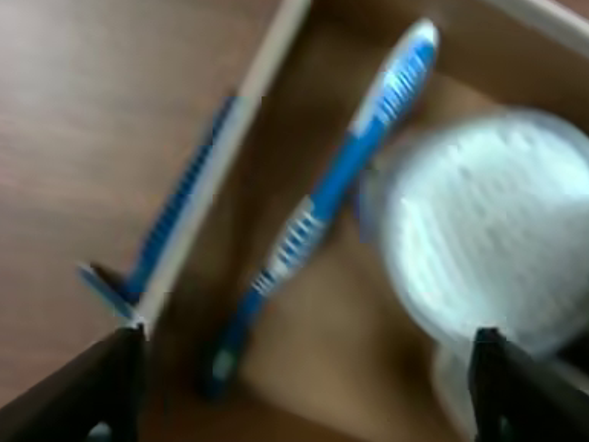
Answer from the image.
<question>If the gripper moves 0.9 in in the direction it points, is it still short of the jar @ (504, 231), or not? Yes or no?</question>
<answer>yes</answer>
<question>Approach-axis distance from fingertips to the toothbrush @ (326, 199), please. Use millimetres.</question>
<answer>roughly 100 mm</answer>
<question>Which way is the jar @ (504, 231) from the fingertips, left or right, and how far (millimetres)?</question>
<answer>right by 59 mm</answer>
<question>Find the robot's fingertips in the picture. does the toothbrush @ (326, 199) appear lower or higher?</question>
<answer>higher</answer>
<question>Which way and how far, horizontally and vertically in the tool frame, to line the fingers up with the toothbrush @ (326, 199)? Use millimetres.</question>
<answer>right by 6 mm, down by 21 mm</answer>
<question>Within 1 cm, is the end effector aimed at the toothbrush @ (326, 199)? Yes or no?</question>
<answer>no</answer>
